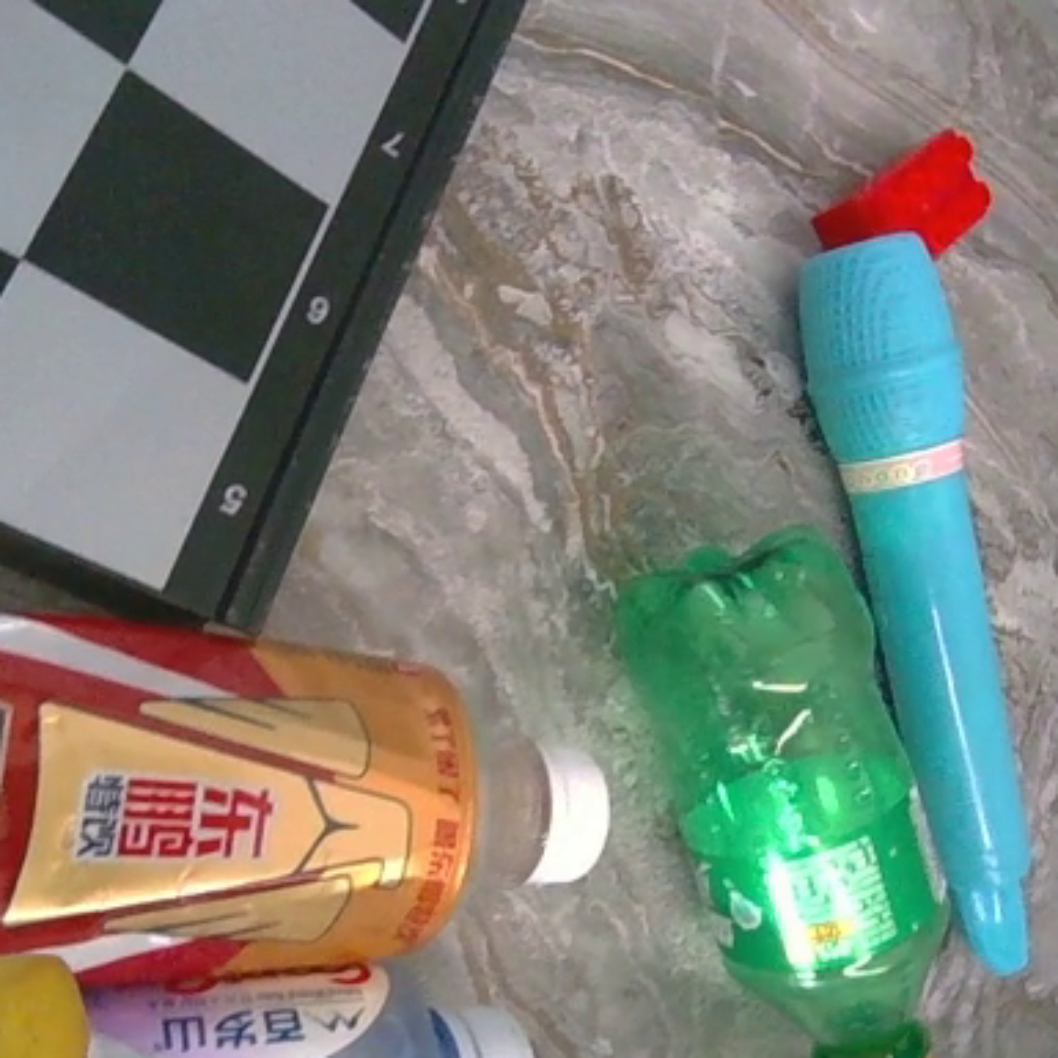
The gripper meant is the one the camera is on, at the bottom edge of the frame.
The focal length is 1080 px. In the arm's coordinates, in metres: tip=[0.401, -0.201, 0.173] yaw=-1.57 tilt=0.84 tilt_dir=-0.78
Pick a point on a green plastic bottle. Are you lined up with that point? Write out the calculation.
Green plastic bottle: at (748, 652)
Where the gripper would land if lowered straight down: (240, 884)
Error right in the image ~ 0.116 m
Error up in the image ~ 0.041 m
Image right, in the arm's axes = (cos(yaw), sin(yaw)) = (cos(-1.57), sin(-1.57)) = (0.001, -1.000)
Image up, in the arm's axes = (-sin(yaw), cos(yaw)) = (1.000, 0.001)
Move = error right * image right + error up * image up = 0.116 * (0.001, -1.000) + 0.041 * (1.000, 0.001) = (0.041, -0.116) m
Goal = tip + move = (0.401, -0.201) + (0.041, -0.116) = (0.442, -0.317) m
Length of the move = sqrt(0.041**2 + (-0.116)**2) = 0.123 m
Lined up (within 0.02 m)? 0.123 >= 0.02, so no
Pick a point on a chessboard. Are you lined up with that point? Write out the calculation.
Chessboard: at (67, 218)
Where the gripper would land if lowered straight down: (240, 884)
Error right in the image ~ -0.028 m
Error up in the image ~ 0.107 m
Image right, in the arm's axes = (cos(yaw), sin(yaw)) = (cos(-1.57), sin(-1.57)) = (0.001, -1.000)
Image up, in the arm's axes = (-sin(yaw), cos(yaw)) = (1.000, 0.001)
Move = error right * image right + error up * image up = -0.028 * (0.001, -1.000) + 0.107 * (1.000, 0.001) = (0.107, 0.028) m
Goal = tip + move = (0.401, -0.201) + (0.107, 0.028) = (0.508, -0.173) m
Length of the move = sqrt(0.107**2 + 0.028**2) = 0.111 m
Lined up (within 0.02 m)? 0.111 >= 0.02, so no
